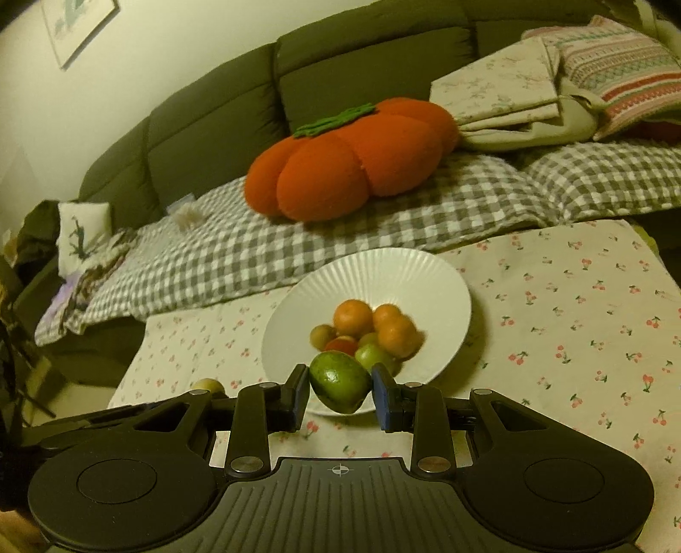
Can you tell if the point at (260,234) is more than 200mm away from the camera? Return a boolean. true
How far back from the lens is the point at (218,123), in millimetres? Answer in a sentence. Relative to the camera, the point at (218,123) sits at a depth of 897mm.
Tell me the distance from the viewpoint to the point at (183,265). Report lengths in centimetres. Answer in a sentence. In this image, the depth of the point at (183,265) is roughly 53.0cm.
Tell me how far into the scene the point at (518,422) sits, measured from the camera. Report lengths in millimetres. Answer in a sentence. The point at (518,422) sits 69mm from the camera.
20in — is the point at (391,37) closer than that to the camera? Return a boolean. false
